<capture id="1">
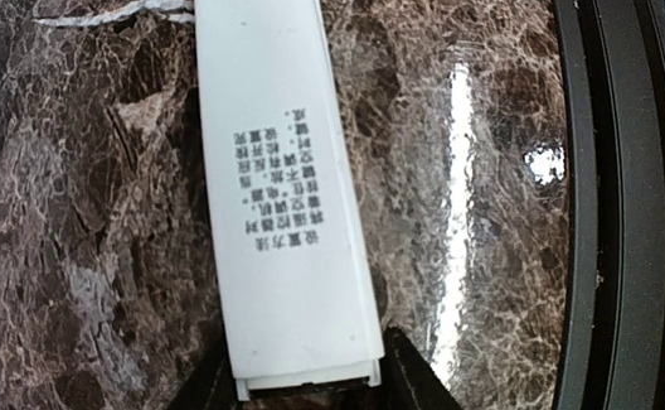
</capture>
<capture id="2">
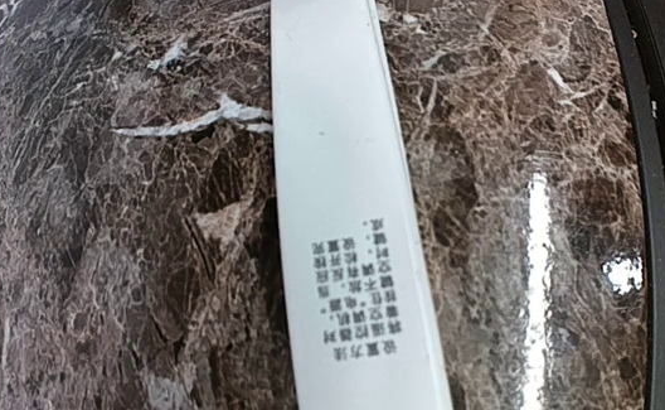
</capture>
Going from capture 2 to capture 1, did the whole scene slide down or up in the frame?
up

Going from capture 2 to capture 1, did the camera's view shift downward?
yes

